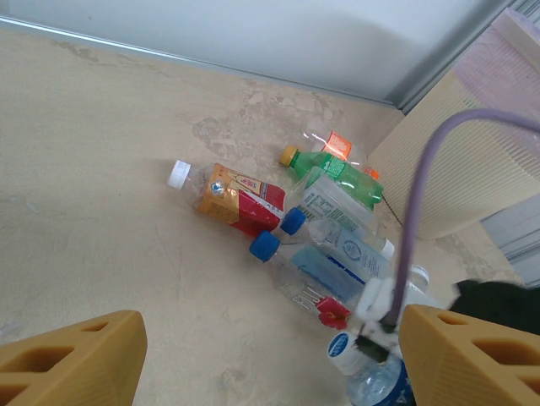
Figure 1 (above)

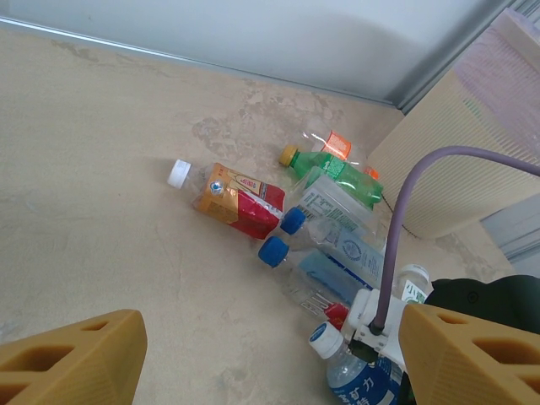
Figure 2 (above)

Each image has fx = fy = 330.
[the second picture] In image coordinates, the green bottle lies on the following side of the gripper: right.
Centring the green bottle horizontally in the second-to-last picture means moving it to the left.
